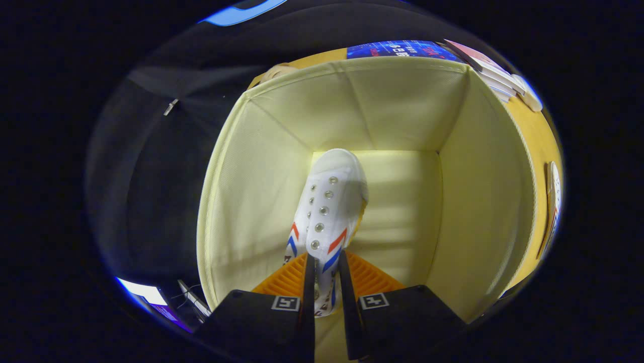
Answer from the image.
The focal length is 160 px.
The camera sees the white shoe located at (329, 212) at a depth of 13.2 centimeters.
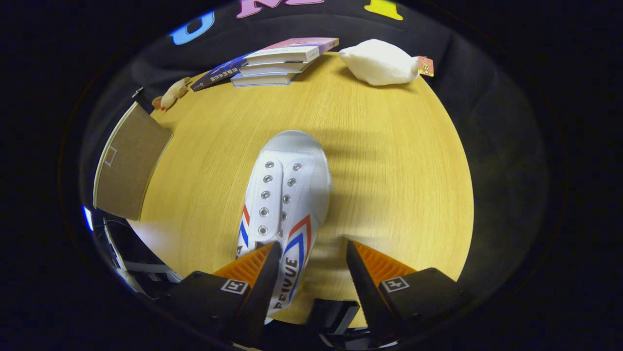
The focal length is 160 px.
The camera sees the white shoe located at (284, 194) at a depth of 15.5 centimeters.
